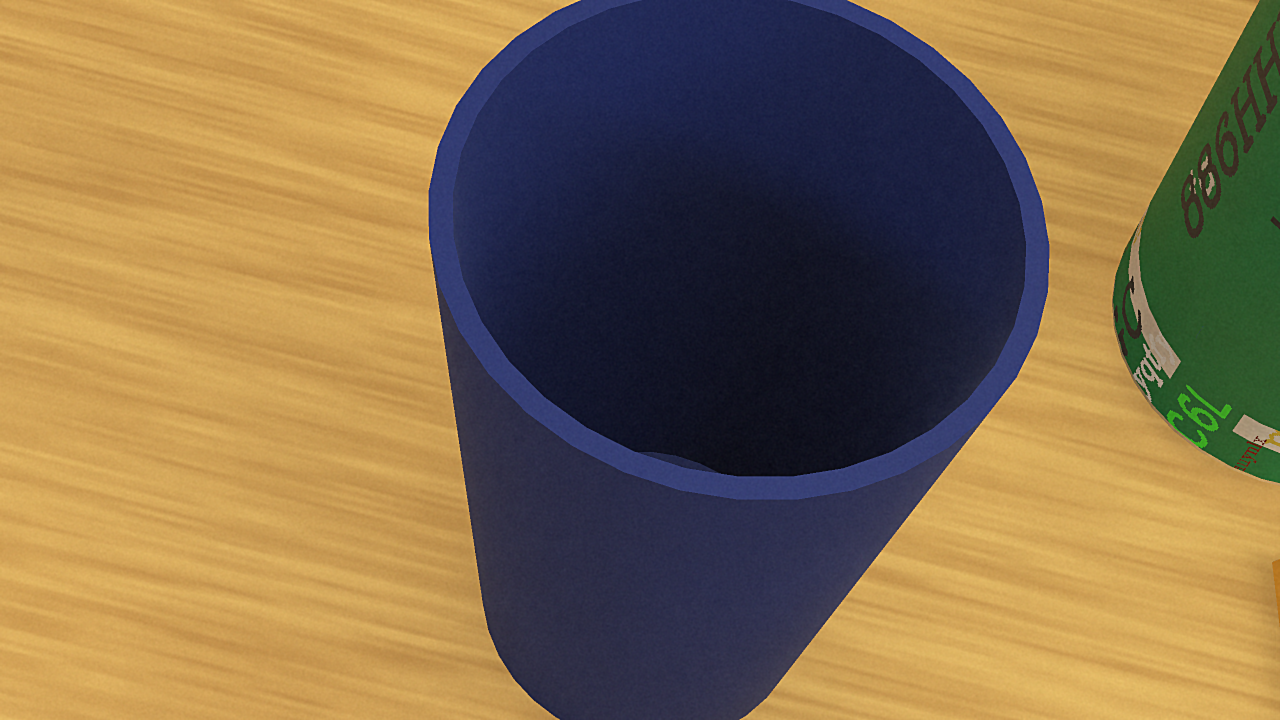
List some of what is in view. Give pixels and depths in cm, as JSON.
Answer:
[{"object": "cup", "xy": [715, 329], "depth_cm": 35.4}]

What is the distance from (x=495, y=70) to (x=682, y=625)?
0.079m

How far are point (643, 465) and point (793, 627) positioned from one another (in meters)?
0.065

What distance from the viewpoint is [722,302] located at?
1.142 ft

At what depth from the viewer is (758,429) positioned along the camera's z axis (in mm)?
368

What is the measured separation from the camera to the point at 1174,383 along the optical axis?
389mm

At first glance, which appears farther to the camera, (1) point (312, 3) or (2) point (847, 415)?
(1) point (312, 3)

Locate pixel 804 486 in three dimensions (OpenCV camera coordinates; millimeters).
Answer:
(19, 15, 259)

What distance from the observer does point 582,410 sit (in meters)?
0.368

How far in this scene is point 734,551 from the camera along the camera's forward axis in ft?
0.900

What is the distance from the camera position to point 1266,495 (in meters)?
0.397

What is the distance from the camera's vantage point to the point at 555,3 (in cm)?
43.5

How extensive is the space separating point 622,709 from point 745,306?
6.5 centimetres

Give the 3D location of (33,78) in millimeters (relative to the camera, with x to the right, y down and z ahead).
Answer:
(-113, -52, 413)

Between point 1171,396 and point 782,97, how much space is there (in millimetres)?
118

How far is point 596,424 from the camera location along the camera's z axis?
37.3 centimetres

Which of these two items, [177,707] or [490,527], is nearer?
[490,527]

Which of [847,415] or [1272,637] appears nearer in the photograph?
[847,415]
